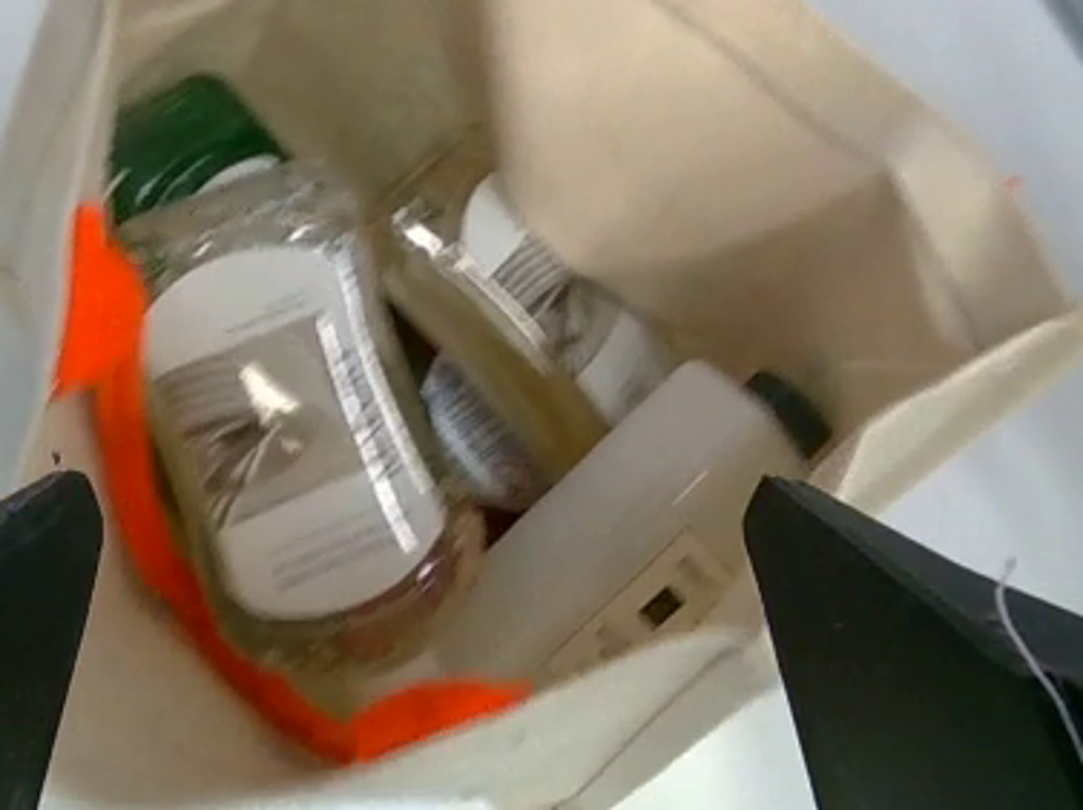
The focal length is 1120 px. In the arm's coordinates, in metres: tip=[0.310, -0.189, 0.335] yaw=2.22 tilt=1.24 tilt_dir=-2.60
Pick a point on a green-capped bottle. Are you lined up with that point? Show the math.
Green-capped bottle: at (191, 133)
Spot straight below the gripper: (205, 694)
Offset right in the picture ~ -0.030 m
Offset up in the picture ~ 0.189 m
Picture right, in the arm's axes = (cos(yaw), sin(yaw)) = (cos(2.22), sin(2.22)) = (-0.605, 0.797)
Picture up, in the arm's axes = (-sin(yaw), cos(yaw)) = (-0.797, -0.605)
Move = offset right * picture right + offset up * picture up = -0.030 * (-0.605, 0.797) + 0.189 * (-0.797, -0.605) = (-0.132, -0.138) m
New position = tip + move = (0.310, -0.189) + (-0.132, -0.138) = (0.178, -0.327) m
Distance to move = sqrt((-0.132)**2 + (-0.138)**2) = 0.191 m
Lined up (within 0.02 m)? 0.191 >= 0.02, so no
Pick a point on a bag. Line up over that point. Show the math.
Bag: at (759, 156)
Spot straight below the gripper: (205, 694)
Offset right in the picture ~ 0.145 m
Offset up in the picture ~ 0.156 m
Picture right, in the arm's axes = (cos(yaw), sin(yaw)) = (cos(2.22), sin(2.22)) = (-0.605, 0.797)
Picture up, in the arm's axes = (-sin(yaw), cos(yaw)) = (-0.797, -0.605)
Move = offset right * picture right + offset up * picture up = 0.145 * (-0.605, 0.797) + 0.156 * (-0.797, -0.605) = (-0.212, 0.021) m
New position = tip + move = (0.310, -0.189) + (-0.212, 0.021) = (0.098, -0.168) m
Distance to move = sqrt((-0.212)**2 + 0.021**2) = 0.213 m
Lined up before the move (within 0.02 m)? 0.213 >= 0.02, so no
